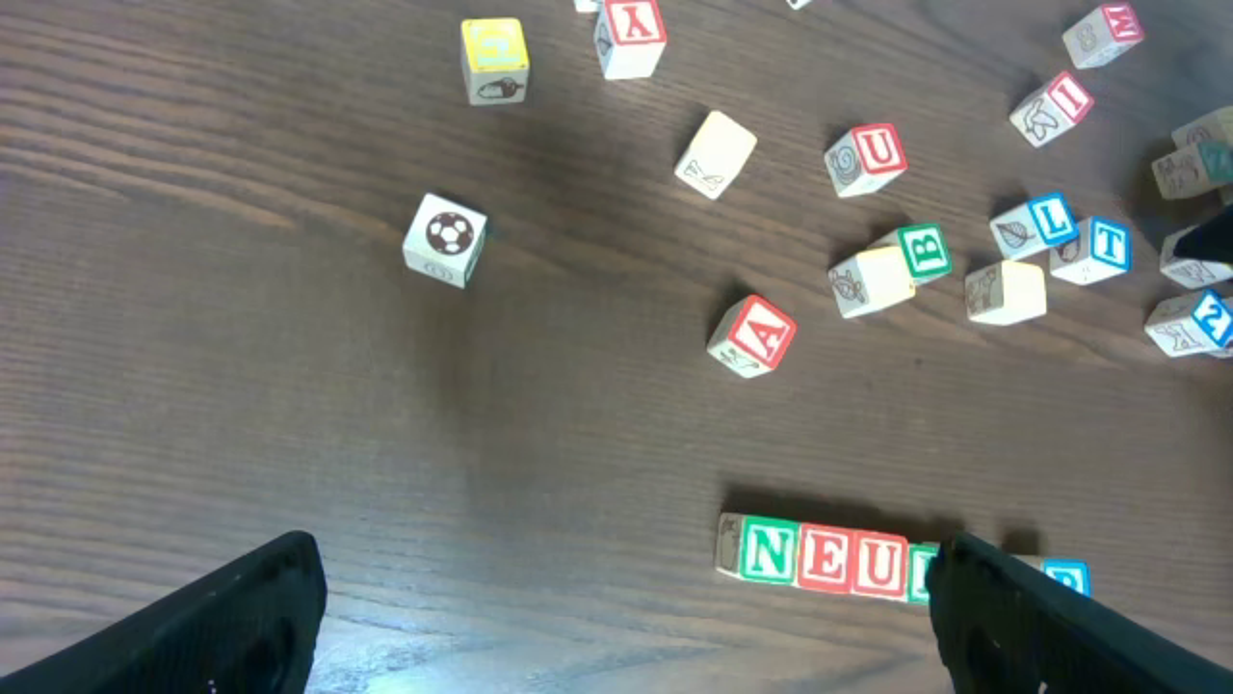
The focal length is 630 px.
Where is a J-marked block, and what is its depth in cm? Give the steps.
Pixel: (444, 243)
Opposite edges: (431, 274), (458, 204)
Size in the image = √((458 - 431)² + (274 - 204)²) = 75 px
True size ≈ 3.5 cm
Depth = focal length × true size / size in the image = 630 × 3.5 / 75 = 29.4 cm
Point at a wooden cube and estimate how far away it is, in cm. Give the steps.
Pixel: (1054, 106)
Opposite edges: (1037, 91), (1066, 130)
Size in the image = √((1066 - 1037)² + (130 - 91)²) = 49 px
True size ≈ 3.2 cm
Depth = focal length × true size / size in the image = 630 × 3.2 / 49 = 41.1 cm
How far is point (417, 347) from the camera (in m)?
0.306
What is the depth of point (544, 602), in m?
0.297
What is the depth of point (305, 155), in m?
0.312
